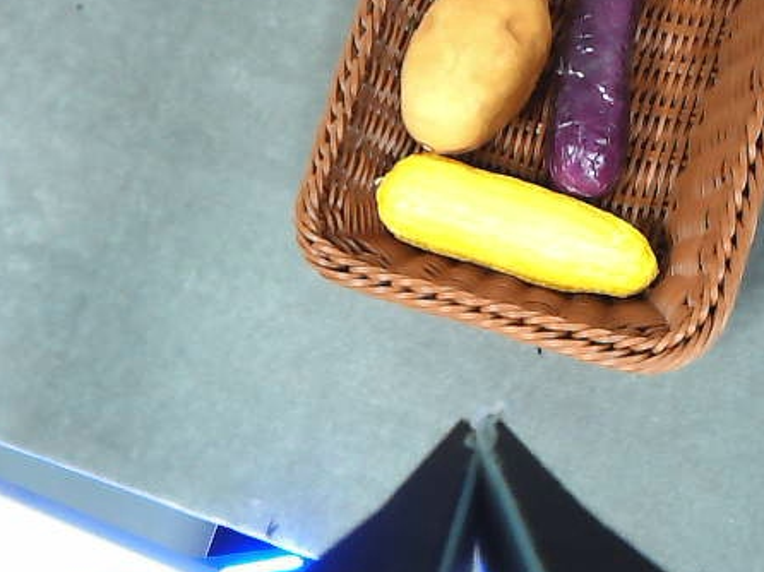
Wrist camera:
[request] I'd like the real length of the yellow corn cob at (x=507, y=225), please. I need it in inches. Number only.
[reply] 5.1
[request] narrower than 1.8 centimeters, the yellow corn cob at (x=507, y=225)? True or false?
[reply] False.
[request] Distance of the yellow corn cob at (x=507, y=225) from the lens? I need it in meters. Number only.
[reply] 0.336
